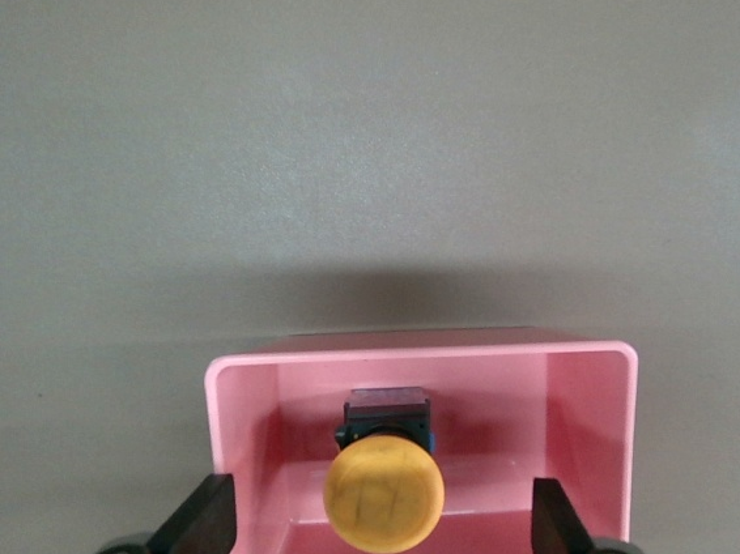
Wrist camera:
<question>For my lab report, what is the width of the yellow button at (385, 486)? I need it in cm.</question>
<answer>Around 3.7 cm, I'd say.</answer>
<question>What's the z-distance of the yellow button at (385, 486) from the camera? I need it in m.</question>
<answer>That's 0.155 m.</answer>
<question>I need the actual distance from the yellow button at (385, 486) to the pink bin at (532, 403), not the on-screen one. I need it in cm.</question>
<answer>Around 11.4 cm, point to point.</answer>
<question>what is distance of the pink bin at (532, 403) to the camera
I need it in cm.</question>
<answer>24.8 cm from the camera.</answer>
